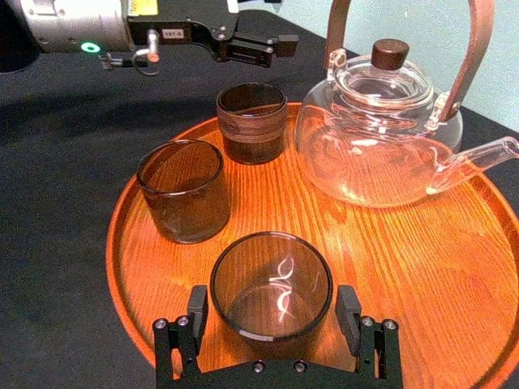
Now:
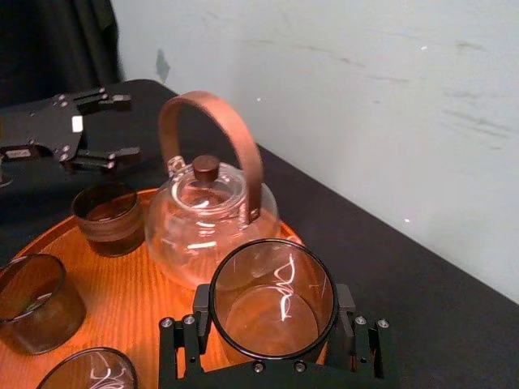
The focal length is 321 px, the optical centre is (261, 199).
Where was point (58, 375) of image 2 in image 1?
[232, 254]
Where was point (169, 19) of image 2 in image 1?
out of view
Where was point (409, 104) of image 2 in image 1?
out of view
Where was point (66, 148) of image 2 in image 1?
[223, 28]
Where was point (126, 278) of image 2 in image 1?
[266, 185]
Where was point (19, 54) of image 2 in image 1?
out of view
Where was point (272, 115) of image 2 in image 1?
[423, 31]
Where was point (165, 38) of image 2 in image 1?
out of view
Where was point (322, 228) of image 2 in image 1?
hidden
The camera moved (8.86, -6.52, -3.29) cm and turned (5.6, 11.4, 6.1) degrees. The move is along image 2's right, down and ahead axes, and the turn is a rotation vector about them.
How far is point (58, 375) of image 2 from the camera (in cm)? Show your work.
Same point in image 1: (232, 254)
Lens distortion: small
Without the rotation = (232, 254) rotated by (-5.6, -11.4, -6.1) degrees = (172, 296)
Shift in x = 172 - 58 = 114 px
Pixels from centre = 172 - 261 = -89 px
Depth = (focal length · move right - pixels from centre · move ahead) / shift = (321 · 8.86 - (-89) · (-3.29)) / 114 = (2844.06 - 292.81) / 114 = 2551.25 / 114 = 22.4 cm
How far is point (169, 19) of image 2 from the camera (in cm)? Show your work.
Same point in image 1: out of view, so can't triangulate
Depth by eye ≈ 63.8 cm
